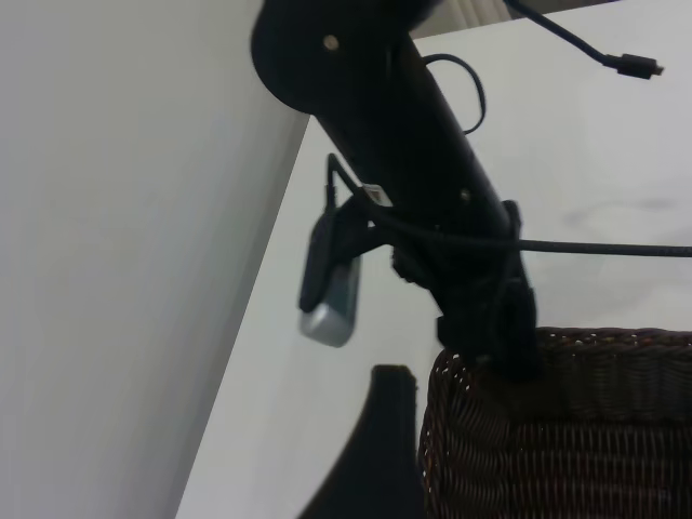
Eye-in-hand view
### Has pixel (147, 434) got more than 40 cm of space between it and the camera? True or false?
true

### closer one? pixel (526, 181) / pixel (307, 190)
pixel (526, 181)

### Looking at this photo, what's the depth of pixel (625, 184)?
60.8 cm

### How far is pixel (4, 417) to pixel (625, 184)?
59.5 cm

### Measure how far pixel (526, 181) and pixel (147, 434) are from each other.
48.6 cm

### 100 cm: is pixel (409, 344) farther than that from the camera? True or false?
false

